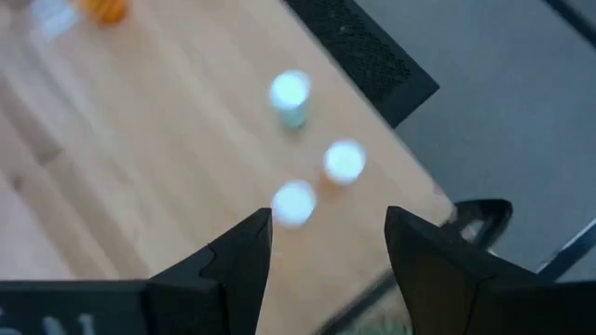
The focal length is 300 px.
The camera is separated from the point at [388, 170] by 0.262 m.
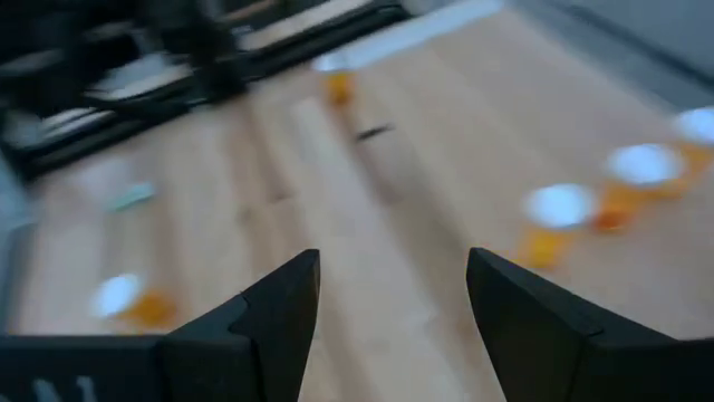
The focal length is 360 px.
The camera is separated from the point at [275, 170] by 0.535 m.
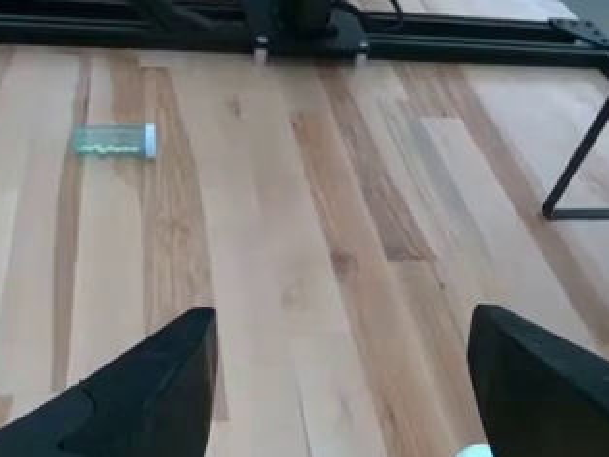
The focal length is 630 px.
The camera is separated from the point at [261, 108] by 0.576 m.
